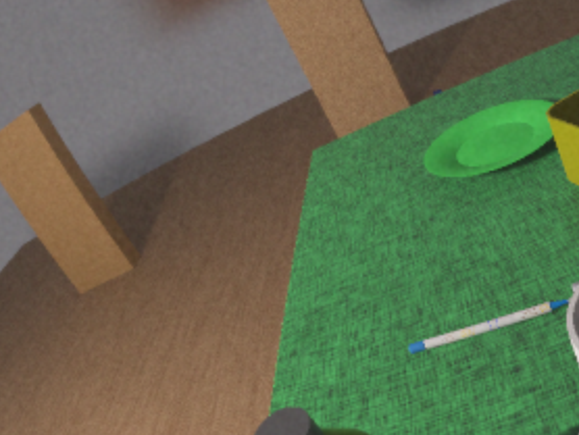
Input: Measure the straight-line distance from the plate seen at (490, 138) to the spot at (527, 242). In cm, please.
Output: 23.5 cm
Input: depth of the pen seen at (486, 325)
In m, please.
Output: 0.407 m
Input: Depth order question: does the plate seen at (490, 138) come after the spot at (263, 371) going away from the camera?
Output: no
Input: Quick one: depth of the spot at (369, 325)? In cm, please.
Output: 49.8 cm
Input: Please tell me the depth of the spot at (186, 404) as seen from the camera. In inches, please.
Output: 71.5 in
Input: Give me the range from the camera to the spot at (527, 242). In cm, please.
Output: 47.2 cm
